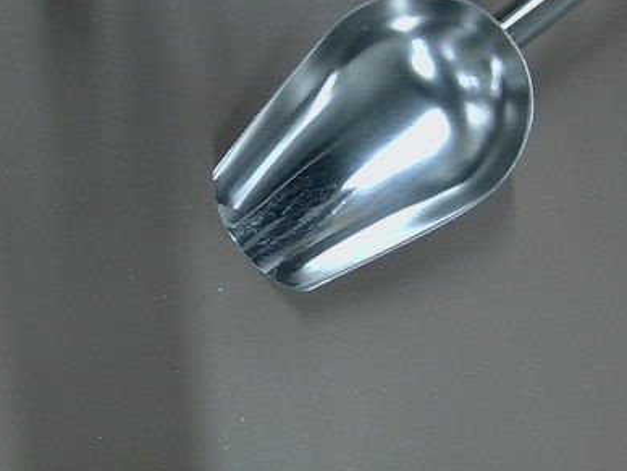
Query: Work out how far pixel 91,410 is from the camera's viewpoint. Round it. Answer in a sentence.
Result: The estimated depth of pixel 91,410 from the camera is 14 inches.
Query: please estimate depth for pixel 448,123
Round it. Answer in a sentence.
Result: The z-distance from the camera to pixel 448,123 is 13 inches.
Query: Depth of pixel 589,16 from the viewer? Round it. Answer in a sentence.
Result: The range from the camera to pixel 589,16 is 14 inches.
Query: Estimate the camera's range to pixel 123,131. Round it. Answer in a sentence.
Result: Seen from the camera, pixel 123,131 lies at a depth of 14 inches.
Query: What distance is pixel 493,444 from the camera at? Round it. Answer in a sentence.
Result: Pixel 493,444 is at a depth of 14 inches.
